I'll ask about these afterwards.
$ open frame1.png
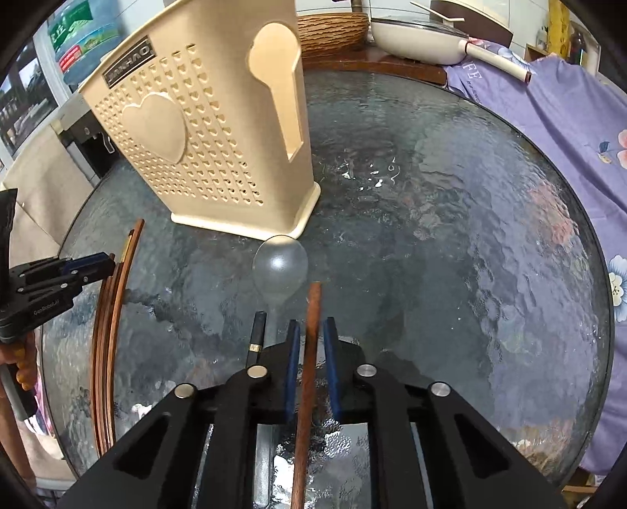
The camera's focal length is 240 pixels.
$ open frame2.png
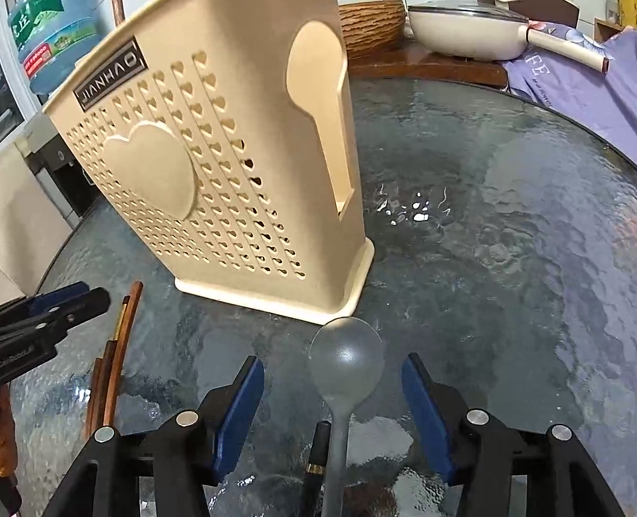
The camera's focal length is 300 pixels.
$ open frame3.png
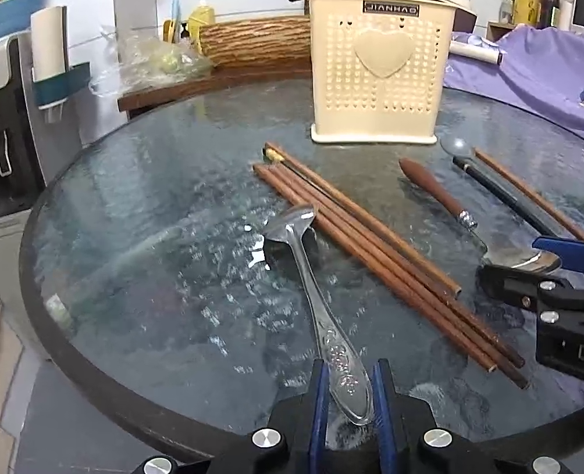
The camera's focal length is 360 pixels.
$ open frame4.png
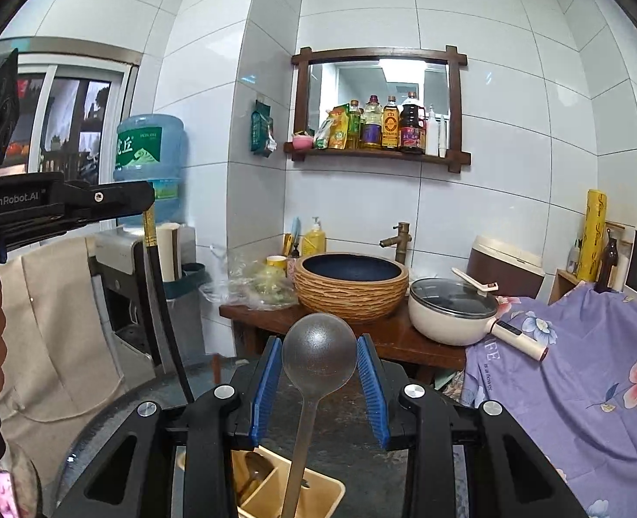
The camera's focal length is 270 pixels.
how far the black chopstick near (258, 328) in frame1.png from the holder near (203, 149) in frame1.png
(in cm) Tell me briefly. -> I get 10.3 centimeters.
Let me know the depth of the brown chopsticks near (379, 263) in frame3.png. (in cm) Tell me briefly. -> Close to 18.9 centimeters.
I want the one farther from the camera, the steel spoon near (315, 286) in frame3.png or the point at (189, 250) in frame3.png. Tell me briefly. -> It would be the point at (189, 250) in frame3.png.
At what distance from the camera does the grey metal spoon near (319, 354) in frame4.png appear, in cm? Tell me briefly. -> It's about 11.4 centimeters away.
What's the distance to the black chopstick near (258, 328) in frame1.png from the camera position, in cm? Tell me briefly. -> Close to 13.1 centimeters.
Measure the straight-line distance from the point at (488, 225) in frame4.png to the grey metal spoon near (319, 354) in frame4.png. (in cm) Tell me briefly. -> Straight line: 107.1 centimeters.
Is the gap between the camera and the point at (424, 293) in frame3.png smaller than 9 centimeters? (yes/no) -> No
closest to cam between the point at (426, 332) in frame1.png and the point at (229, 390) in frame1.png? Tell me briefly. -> Pretty sure it's the point at (229, 390) in frame1.png.
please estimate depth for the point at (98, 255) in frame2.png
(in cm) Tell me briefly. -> Estimated at 27.9 centimeters.
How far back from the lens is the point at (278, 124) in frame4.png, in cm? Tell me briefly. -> It's about 104.1 centimeters away.
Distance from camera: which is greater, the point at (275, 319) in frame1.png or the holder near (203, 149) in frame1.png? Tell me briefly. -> The point at (275, 319) in frame1.png is the more distant one.
